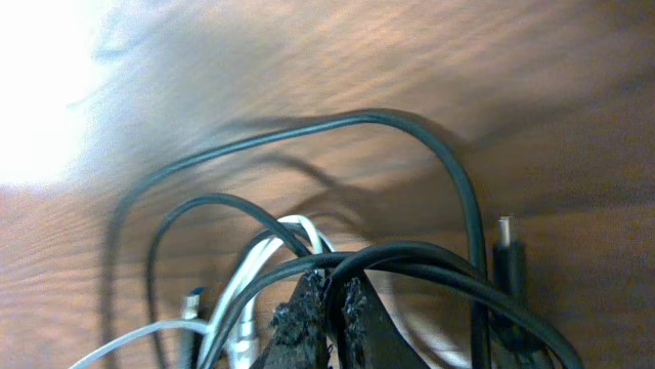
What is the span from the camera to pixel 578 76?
0.097 m

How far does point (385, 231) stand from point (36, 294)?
38.3cm

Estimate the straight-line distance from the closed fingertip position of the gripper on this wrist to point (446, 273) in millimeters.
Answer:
39

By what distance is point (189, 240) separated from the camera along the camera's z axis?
195 millimetres

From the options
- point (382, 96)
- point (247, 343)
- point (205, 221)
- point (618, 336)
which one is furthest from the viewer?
point (205, 221)

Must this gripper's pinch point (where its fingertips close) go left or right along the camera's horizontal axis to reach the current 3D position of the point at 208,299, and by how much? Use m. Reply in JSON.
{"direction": "left", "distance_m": 0.063}

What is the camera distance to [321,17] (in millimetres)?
156

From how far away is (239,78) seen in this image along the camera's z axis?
185 mm

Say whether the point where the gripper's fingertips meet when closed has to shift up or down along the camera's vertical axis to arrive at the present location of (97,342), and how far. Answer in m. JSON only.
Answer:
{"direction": "down", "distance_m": 0.084}

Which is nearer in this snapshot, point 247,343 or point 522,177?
point 522,177

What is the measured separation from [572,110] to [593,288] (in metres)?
0.051

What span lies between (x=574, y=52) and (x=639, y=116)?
25mm

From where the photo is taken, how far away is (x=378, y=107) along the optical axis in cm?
13.4

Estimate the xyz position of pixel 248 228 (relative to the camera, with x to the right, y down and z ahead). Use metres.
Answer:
(-0.039, 0.023, 0.168)

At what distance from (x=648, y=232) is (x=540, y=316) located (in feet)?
0.114

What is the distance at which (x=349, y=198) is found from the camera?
137mm

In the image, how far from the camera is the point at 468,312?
0.106 m

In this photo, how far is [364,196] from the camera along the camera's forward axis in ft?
0.436

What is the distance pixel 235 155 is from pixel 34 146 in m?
0.355

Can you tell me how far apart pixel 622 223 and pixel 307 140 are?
11.3 centimetres

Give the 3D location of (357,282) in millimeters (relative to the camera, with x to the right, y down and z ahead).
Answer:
(9, 28, 94)

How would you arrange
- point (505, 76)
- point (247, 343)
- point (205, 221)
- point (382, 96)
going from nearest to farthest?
1. point (505, 76)
2. point (382, 96)
3. point (247, 343)
4. point (205, 221)

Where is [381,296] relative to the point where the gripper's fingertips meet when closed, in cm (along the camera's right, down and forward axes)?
(2.1, 0.8, 2.9)

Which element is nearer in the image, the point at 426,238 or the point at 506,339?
the point at 506,339

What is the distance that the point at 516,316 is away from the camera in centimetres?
9.1

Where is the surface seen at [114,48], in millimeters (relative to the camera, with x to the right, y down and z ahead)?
(-182, -116, 285)

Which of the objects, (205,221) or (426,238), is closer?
(426,238)
